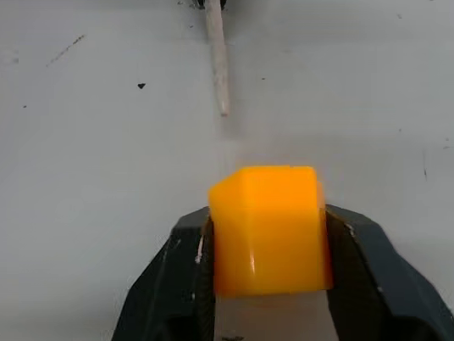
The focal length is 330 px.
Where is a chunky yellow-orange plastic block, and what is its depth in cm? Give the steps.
Location: (268, 213)
Endpoints: (266, 167), (274, 293)
Apparent span = sqrt((274 - 266)**2 + (293 - 167)**2) = 126 px
Actual span ~ 2.9 cm
Distance from the camera = focal length * actual span / apparent span = 330 * 2.9 / 126 = 7.6 cm
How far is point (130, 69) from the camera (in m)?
0.118
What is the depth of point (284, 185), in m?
0.080
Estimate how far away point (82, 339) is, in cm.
8.9
